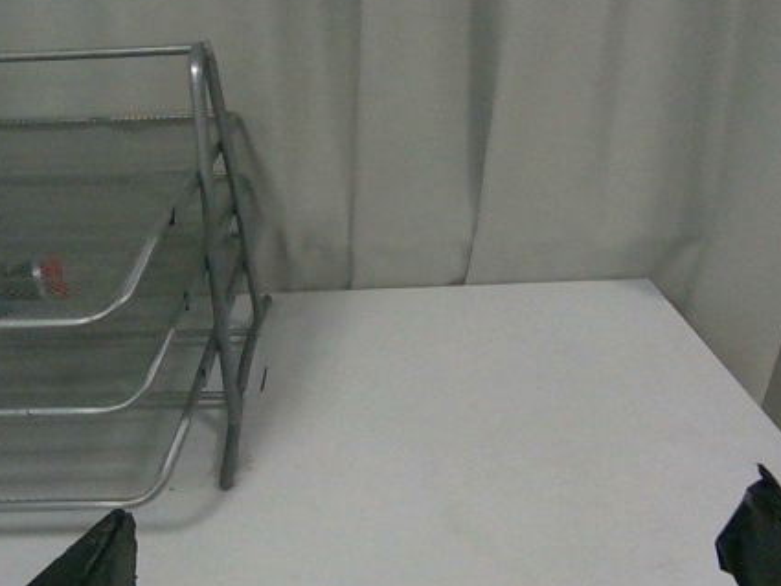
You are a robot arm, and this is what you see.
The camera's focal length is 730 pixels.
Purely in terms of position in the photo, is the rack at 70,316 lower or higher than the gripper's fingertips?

Higher.

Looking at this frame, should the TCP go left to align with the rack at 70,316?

Yes.

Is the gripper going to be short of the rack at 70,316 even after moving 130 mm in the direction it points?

Yes.

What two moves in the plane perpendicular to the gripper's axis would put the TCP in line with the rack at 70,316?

153 mm to the left, 107 mm down.

